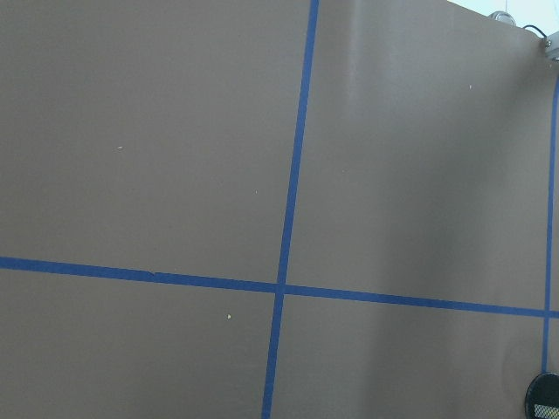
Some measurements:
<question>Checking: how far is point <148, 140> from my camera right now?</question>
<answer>The range from the camera to point <148, 140> is 40.1 centimeters.</answer>
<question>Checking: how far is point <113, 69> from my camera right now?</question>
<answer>The range from the camera to point <113, 69> is 39.5 centimeters.</answer>
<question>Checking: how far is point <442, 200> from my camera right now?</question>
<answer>The range from the camera to point <442, 200> is 51.8 centimeters.</answer>
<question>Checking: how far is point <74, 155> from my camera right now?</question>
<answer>The range from the camera to point <74, 155> is 37.8 centimeters.</answer>
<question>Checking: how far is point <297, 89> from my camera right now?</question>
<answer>The range from the camera to point <297, 89> is 45.9 centimeters.</answer>
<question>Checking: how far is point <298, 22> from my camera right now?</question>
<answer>The range from the camera to point <298, 22> is 46.5 centimeters.</answer>
